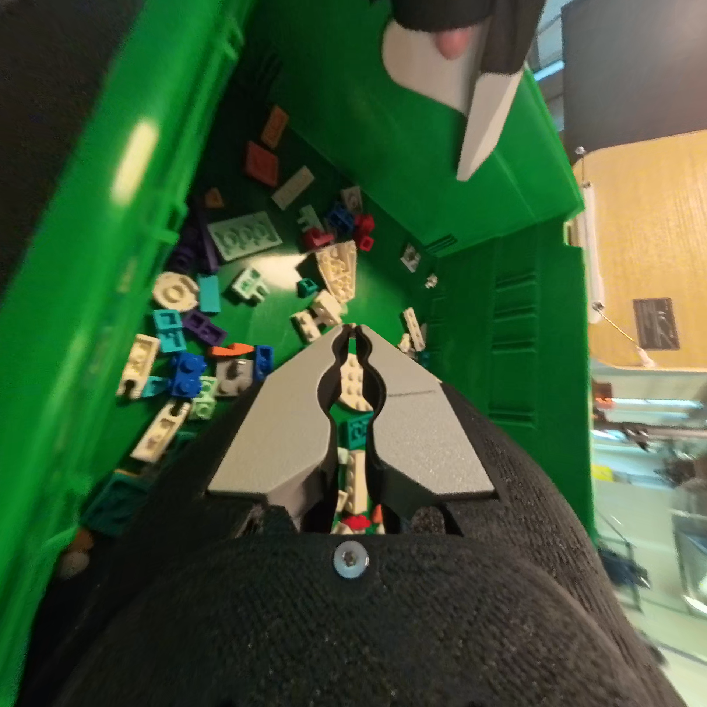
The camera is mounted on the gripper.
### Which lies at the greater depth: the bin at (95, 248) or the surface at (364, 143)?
surface at (364, 143)

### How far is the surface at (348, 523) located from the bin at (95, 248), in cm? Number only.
16.5

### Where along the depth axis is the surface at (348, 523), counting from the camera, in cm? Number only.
16.1

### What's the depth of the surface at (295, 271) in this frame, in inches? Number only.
6.2

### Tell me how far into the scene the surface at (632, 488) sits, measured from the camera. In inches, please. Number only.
192.0

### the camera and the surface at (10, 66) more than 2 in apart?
Yes.

